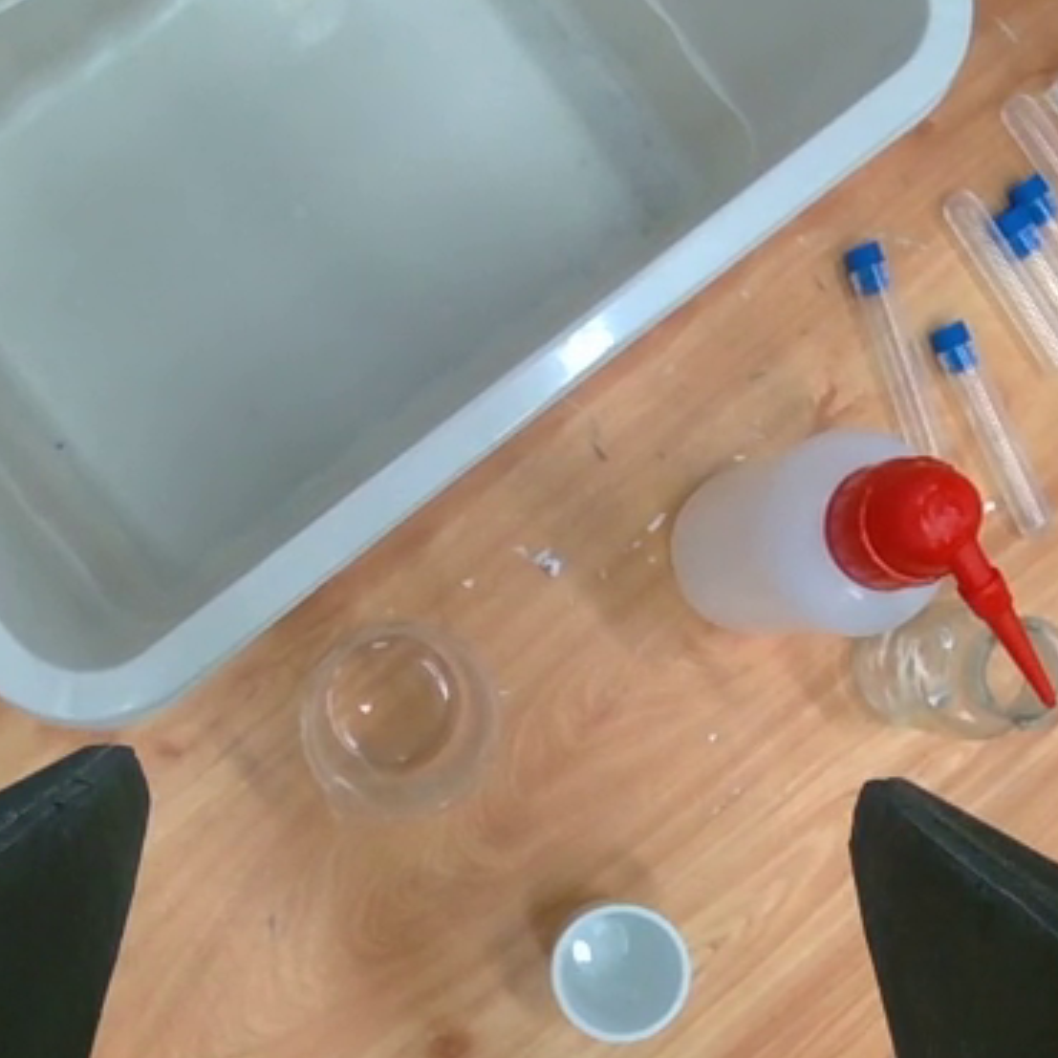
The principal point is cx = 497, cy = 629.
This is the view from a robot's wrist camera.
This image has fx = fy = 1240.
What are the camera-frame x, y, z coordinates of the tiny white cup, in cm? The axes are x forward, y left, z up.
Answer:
41.2, -4.2, -11.4
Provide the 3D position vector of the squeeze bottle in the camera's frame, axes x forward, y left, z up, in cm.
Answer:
32.9, -8.7, 2.6
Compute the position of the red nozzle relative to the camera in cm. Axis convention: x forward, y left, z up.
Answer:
30.1, -9.8, 2.6
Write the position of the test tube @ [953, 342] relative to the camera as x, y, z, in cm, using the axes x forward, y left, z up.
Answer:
44.2, -16.3, 10.3
